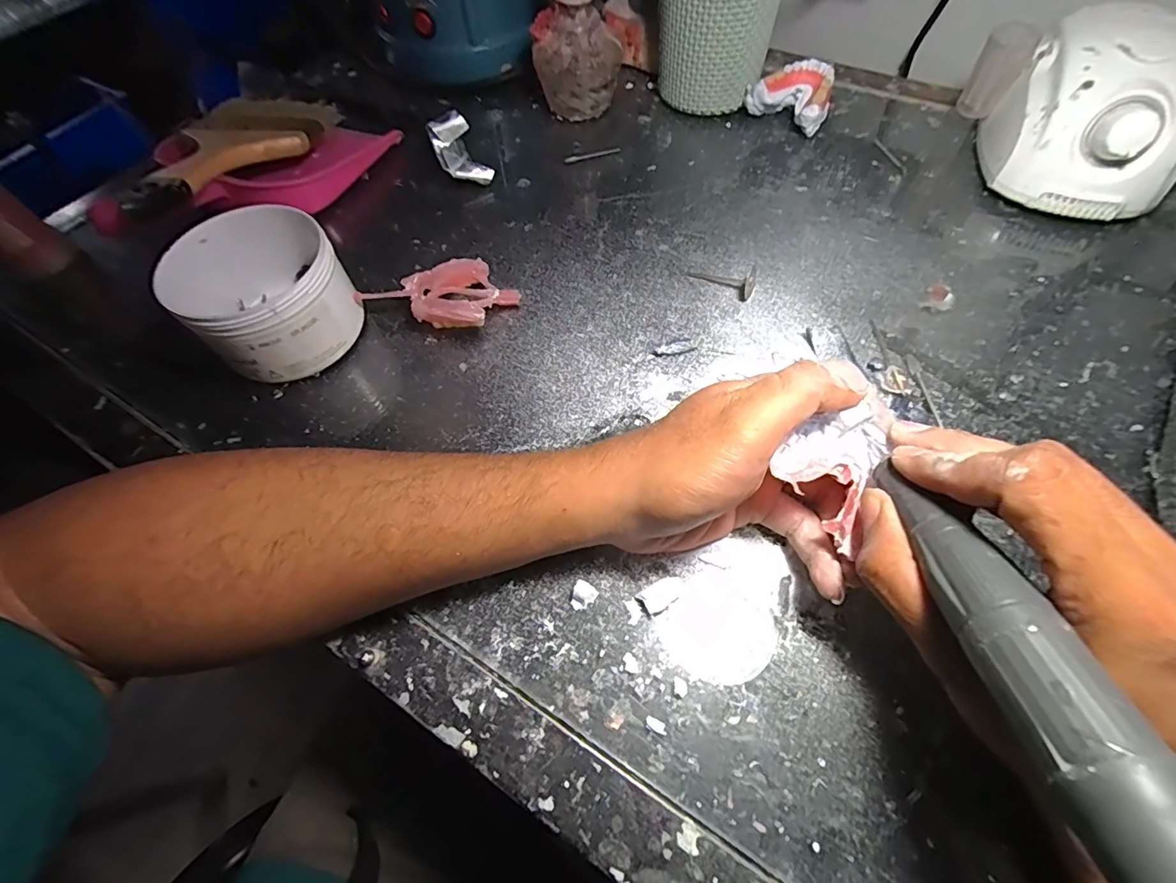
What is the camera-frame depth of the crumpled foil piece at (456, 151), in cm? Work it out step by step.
Edges: (446, 112), (487, 185)
True size across the line of sight ≈ 6.7 cm
Apparent size = √((487 − 446)² + (185 − 112)²) = 84 px
Focal length ≈ 500 px
Depth = focal length × true size / apparent size = 500 × 6.7 / 84 = 39.9 cm
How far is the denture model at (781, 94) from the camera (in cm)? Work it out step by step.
Edges: (749, 86), (826, 117)
True size across the line of sight ≈ 7.0 cm
Apparent size = √((826 − 749)² + (117 − 86)²) = 83 px
Depth = focal length × true size / apparent size = 500 × 7.0 / 83 = 42.2 cm
